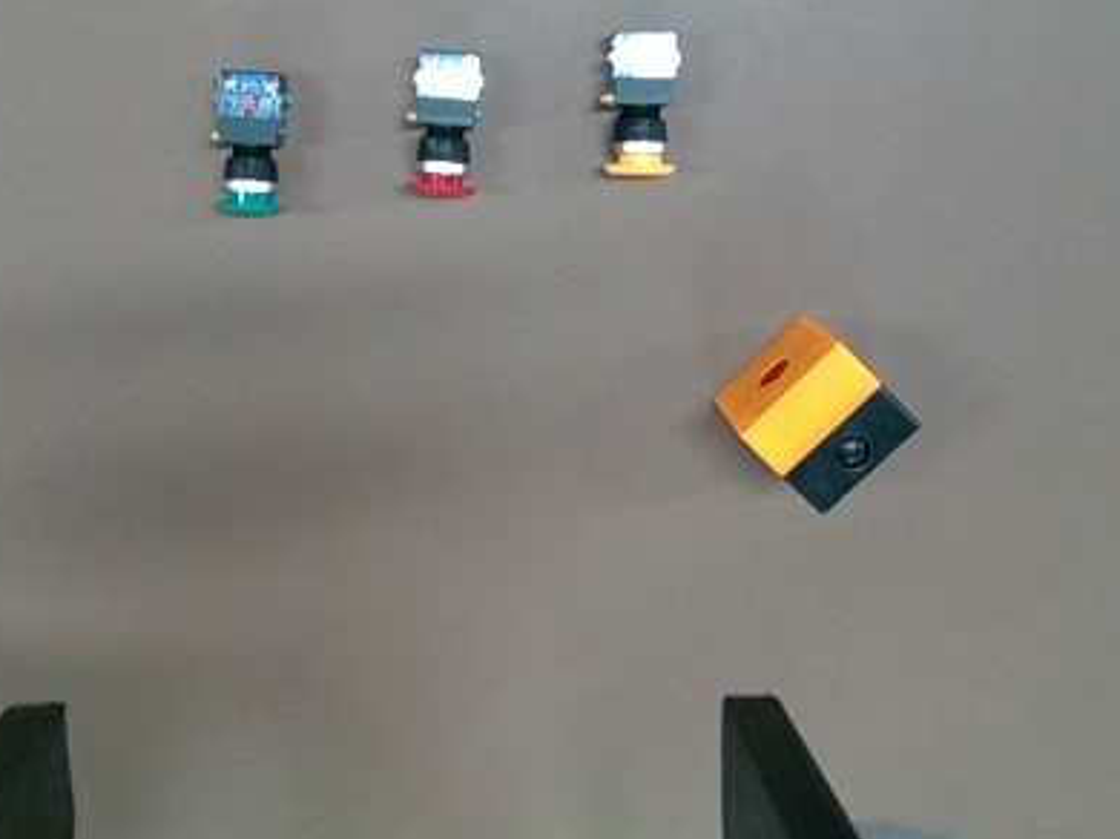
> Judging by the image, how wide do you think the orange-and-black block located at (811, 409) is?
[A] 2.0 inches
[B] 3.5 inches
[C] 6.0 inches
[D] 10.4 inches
B
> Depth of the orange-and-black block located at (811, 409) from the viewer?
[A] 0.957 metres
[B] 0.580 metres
B
